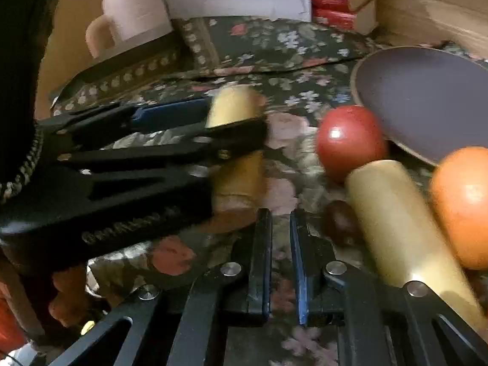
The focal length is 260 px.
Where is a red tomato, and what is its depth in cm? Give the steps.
Position in the image: (349, 139)
Edge pixels: (318, 155), (378, 124)
Size in pixels = √((378 - 318)² + (155 - 124)²) = 68 px
True size ≈ 4.1 cm
Depth = focal length · true size / size in pixels = 260 · 4.1 / 68 = 15.7 cm
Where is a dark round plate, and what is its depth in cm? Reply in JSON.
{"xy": [435, 101], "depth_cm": 20.9}
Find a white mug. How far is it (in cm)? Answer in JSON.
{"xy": [134, 9], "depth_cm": 26.1}
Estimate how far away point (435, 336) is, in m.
0.046
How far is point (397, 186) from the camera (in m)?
0.119
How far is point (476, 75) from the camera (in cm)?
22.2
